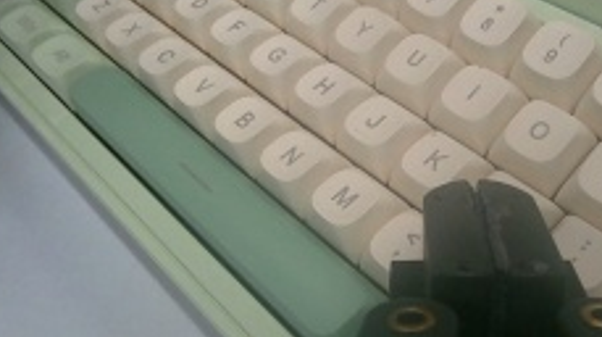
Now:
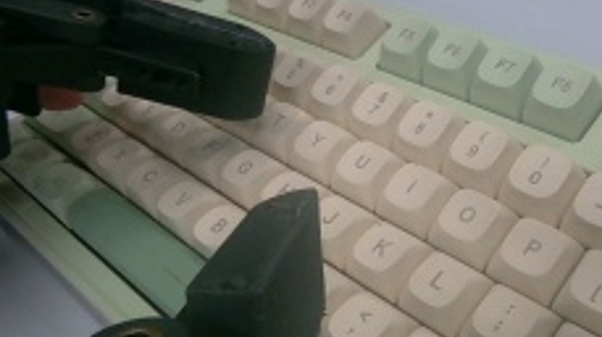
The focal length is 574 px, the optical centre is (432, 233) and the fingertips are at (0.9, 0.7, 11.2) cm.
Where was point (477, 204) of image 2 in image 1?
[551, 119]
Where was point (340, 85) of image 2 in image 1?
out of view
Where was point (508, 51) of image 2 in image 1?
out of view
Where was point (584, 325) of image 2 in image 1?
out of view
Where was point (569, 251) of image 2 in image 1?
out of view
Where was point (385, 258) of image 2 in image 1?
[438, 173]
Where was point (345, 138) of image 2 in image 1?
[396, 29]
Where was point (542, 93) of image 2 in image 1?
out of view
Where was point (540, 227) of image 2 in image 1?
out of view
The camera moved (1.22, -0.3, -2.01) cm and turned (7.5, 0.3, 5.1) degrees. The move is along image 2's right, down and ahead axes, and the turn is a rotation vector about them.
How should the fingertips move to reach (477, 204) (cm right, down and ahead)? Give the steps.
Same point in image 1: (551, 119)
Lens distortion: small
With the camera's turn undone = (551, 119) rotated by (-7.5, -0.3, -5.1) degrees = (539, 186)
Parallax in x = 539 - 477 = 62 px
Pixels from centre = 539 - 432 = 107 px
Depth = (focal length * move right - pixels from centre * move ahead) / parallax = (574 * 1.22 - 107 * (-2.01)) / 62 = (700.28 - (-215.07)) / 62 = 915.35 / 62 = 14.8 cm
Right of the camera = (x - centre x) * depth / focal length = (477 - 432) * 14.8 / 574 = 1.2 cm
Down from the camera = (y - centre y) * depth / focal length = (204 - 233) * 14.8 / 574 = -0.7 cm
From the fingertips = (right, down, depth) - fingertips = (1.2, -0.7, 14.8) - (0.9, 0.7, 11.2) = (0.3, -1.4, 3.6) cm
Would closing now pinch that exact spot? no
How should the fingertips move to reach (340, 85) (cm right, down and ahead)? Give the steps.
Same point in image 1: out of view, so can't triangulate
Depth by eye ≈ 18.1 cm
Right of the camera = (x - centre x) * depth / focal length = (340 - 432) * 18.1 / 574 = -2.9 cm
Down from the camera = (y - centre y) * depth / focal length = (85 - 233) * 18.1 / 574 = -4.7 cm
From the fingertips = (right, down, depth) - fingertips = (-2.9, -4.7, 18.1) - (0.9, 0.7, 11.2) = (-3.8, -5.4, 6.9) cm
Would closing now pinch that exact spot? no
